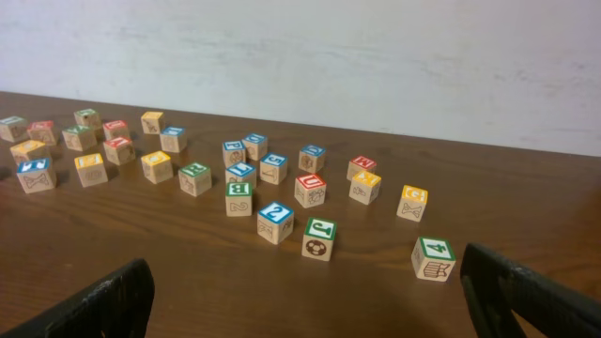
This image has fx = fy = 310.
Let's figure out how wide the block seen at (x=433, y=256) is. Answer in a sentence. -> From the image, the width of the block seen at (x=433, y=256) is estimated at 42 mm.
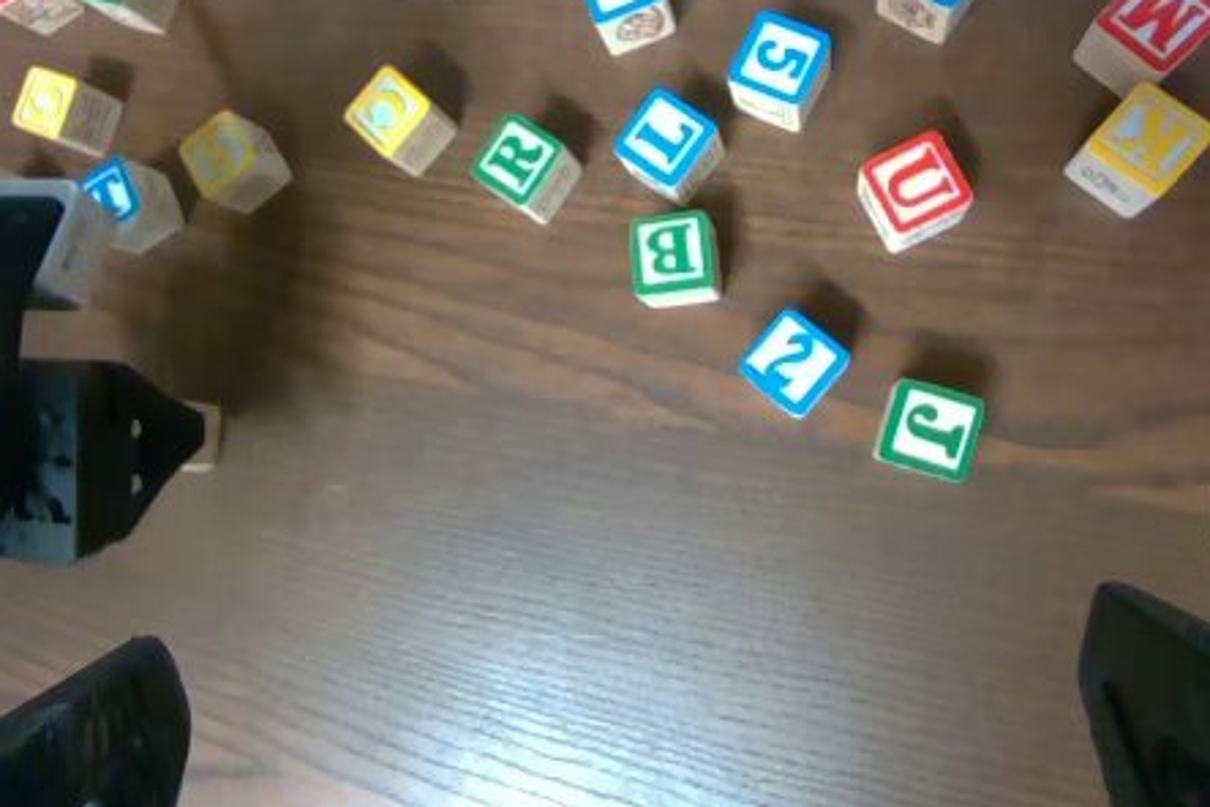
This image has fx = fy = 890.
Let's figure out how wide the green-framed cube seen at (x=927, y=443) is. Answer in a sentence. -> From the image, the width of the green-framed cube seen at (x=927, y=443) is estimated at 31 mm.
